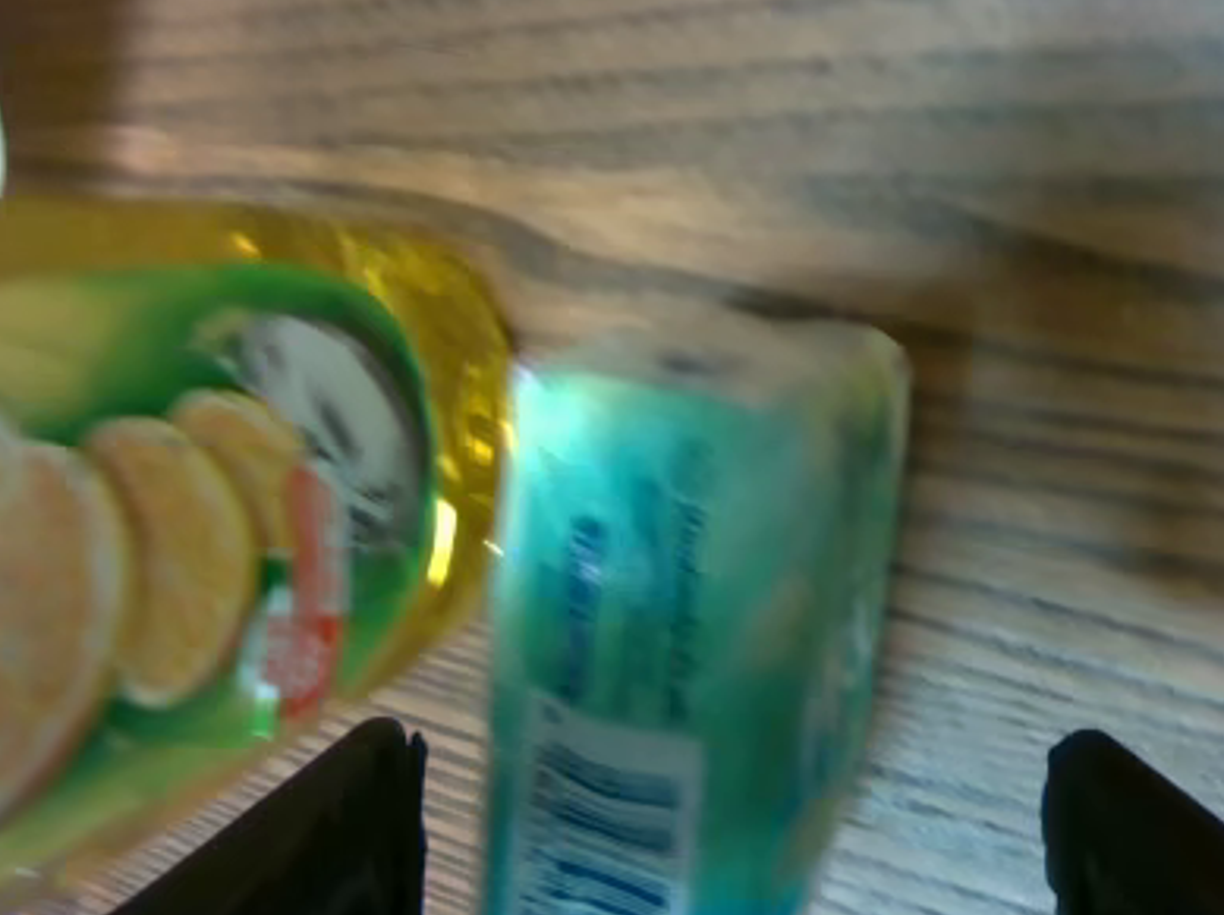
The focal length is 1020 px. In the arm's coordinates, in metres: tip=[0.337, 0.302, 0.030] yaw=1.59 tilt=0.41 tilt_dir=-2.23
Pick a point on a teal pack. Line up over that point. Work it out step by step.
Teal pack: at (696, 520)
Going straight down, the gripper lands at: (759, 778)
Error right in the image ≈ 0.000 m
Error up in the image ≈ 0.029 m
Image right, in the arm's axes = (cos(yaw), sin(yaw)) = (cos(1.59), sin(1.59)) = (-0.019, 1.000)
Image up, in the arm's axes = (-sin(yaw), cos(yaw)) = (-1.000, -0.019)
Move = error right × image right + error up × image up = 0.000 × (-0.019, 1.000) + 0.029 × (-1.000, -0.019) = (-0.029, -0.001) m
Goal = tip + move = (0.337, 0.302) + (-0.029, -0.001) = (0.308, 0.301) m
Length of the move = √((-0.029)² + (-0.001)²) = 0.029 m
Already lined up (within 0.02 m)? 0.029 ≥ 0.02, so no
